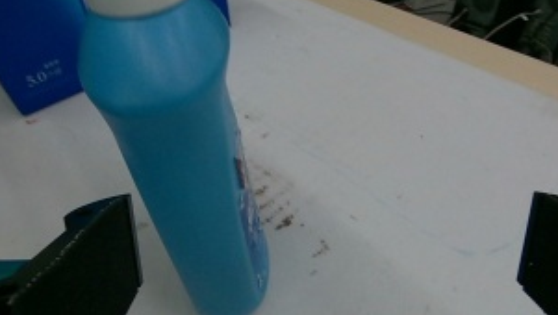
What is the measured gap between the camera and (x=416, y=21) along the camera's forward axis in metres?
0.517

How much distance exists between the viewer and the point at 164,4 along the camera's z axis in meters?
0.124

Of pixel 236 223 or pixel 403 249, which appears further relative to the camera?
pixel 403 249

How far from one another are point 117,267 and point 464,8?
1.714 m

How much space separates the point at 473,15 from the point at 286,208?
151.2 cm

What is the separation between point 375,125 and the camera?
34.8cm

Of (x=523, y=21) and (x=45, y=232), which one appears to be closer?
(x=45, y=232)

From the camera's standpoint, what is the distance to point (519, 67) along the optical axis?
431 mm

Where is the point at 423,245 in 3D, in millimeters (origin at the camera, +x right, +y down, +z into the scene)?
(95, 58, 260)

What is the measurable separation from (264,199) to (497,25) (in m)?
1.503

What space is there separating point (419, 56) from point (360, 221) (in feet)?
0.745

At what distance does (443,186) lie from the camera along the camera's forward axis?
29.5 cm

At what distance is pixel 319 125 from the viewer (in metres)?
0.353

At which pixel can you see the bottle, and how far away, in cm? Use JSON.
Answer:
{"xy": [180, 147], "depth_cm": 14.0}

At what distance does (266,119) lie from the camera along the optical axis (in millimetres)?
363

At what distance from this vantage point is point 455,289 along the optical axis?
236mm

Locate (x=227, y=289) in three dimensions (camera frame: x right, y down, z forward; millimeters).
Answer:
(-26, 68, 203)

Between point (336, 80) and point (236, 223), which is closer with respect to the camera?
point (236, 223)
